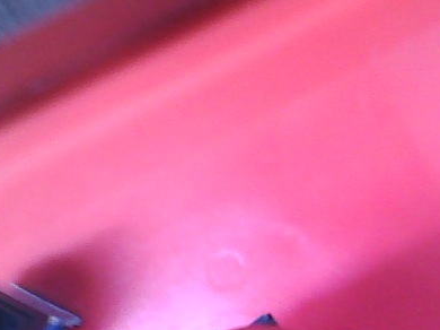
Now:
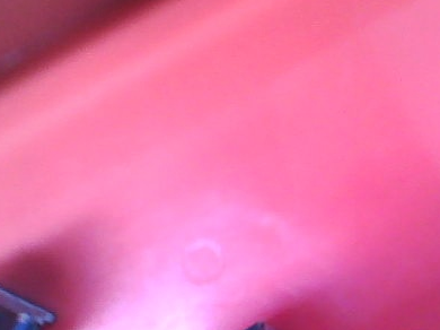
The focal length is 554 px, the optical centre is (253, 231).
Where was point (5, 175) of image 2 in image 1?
[35, 184]
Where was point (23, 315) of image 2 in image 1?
[53, 318]
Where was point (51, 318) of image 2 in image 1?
[78, 321]
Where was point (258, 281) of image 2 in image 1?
[279, 290]
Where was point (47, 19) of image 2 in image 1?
[84, 37]
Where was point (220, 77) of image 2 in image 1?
[245, 95]
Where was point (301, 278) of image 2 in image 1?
[320, 288]
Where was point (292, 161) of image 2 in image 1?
[313, 176]
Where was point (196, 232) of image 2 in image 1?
[220, 242]
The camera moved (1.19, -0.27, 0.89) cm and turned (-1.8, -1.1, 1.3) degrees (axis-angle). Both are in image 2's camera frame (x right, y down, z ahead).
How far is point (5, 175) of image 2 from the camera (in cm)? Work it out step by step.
Same point in image 1: (35, 184)
Lens distortion: small
With the camera's turn undone = (35, 184) rotated by (1.8, 1.1, -1.3) degrees = (45, 172)
Shift in x = 45 − 5 = 40 px
Pixels from centre = 45 − 253 = -208 px
Depth = (focal length × move right − pixels from centre × move ahead) ÷ shift = (554 × 1.19 − (-208) × 0.89) ÷ 40 = (659.26 − (-185.12)) ÷ 40 = 844.38 ÷ 40 = 21.1 cm
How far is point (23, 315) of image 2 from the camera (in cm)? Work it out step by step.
Same point in image 1: (53, 318)
Lens distortion: small
With the camera's turn undone = (53, 318) rotated by (1.8, 1.1, -1.3) degrees = (68, 304)
Shift in x = 68 − 23 = 45 px
Pixels from centre = 68 − 253 = -185 px
Depth = (focal length × move right − pixels from centre × move ahead) ÷ shift = (554 × 1.19 − (-185) × 0.89) ÷ 45 = (659.26 − (-164.65)) ÷ 45 = 823.91 ÷ 45 = 18.3 cm
